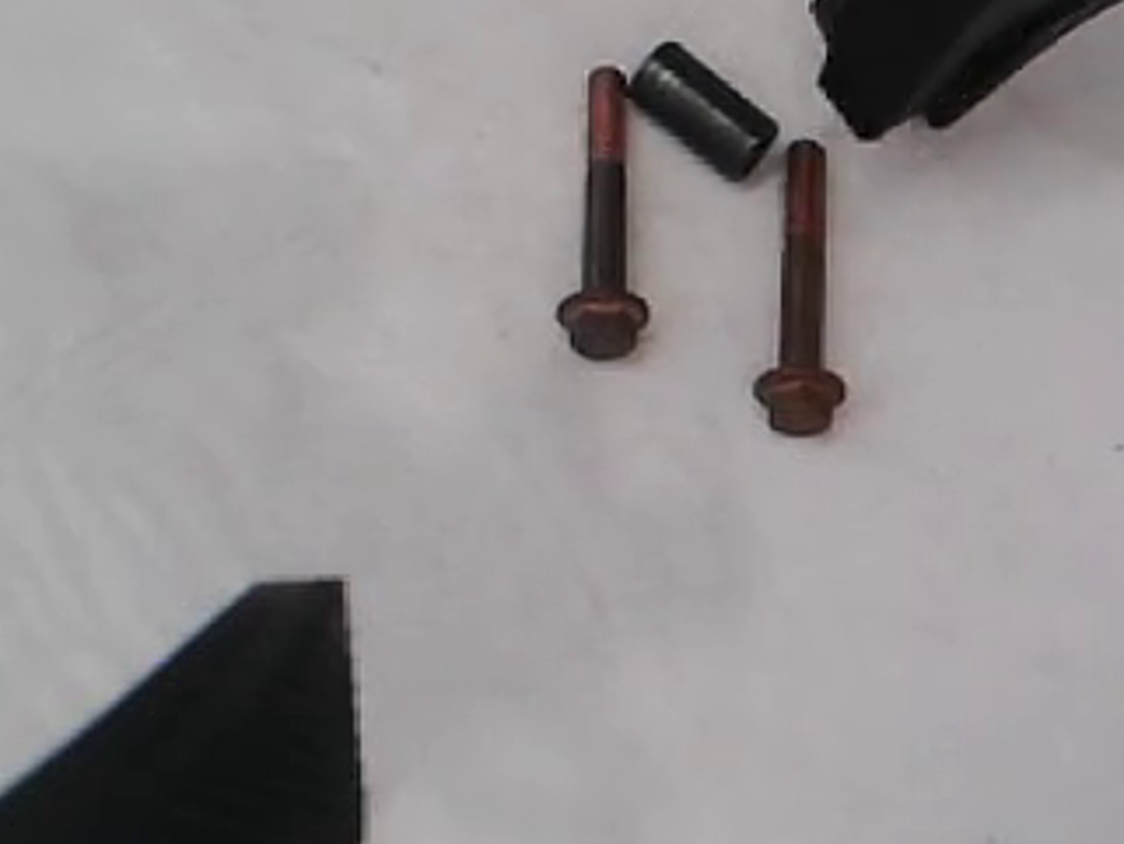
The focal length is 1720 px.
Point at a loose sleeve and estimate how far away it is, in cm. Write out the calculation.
Location: (705, 110)
Edge pixels: (641, 62), (760, 159)
Span in the image = sqrt((760 - 641)^2 + (159 - 62)^2) = 154 px
Actual span: about 3.5 cm
Distance = focal length * actual span / span in the image = 1720 * 3.5 / 154 = 39.1 cm
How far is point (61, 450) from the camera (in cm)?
34.4
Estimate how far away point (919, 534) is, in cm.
36.9
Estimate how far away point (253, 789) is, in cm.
9.7
